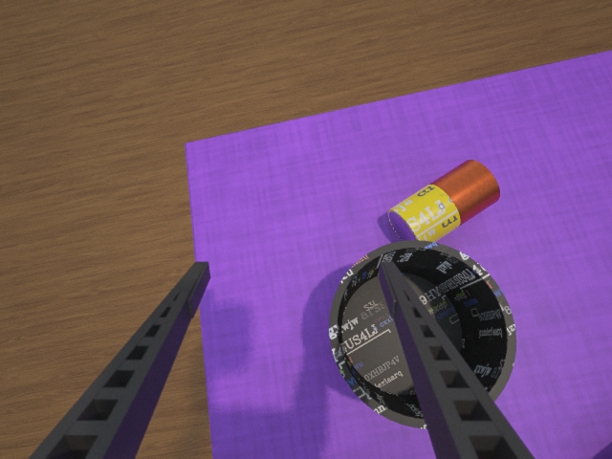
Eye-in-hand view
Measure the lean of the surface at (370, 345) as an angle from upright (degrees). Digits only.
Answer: 90
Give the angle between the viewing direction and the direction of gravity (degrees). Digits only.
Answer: 18
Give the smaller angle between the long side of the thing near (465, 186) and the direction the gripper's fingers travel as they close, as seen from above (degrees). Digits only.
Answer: 32
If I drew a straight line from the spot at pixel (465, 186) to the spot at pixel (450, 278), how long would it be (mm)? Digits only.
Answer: 57
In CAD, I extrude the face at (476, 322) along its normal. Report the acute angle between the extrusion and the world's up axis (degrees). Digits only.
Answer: 88
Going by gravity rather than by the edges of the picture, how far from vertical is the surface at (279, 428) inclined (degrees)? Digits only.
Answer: 90
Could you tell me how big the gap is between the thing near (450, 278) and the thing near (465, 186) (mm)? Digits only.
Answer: 8
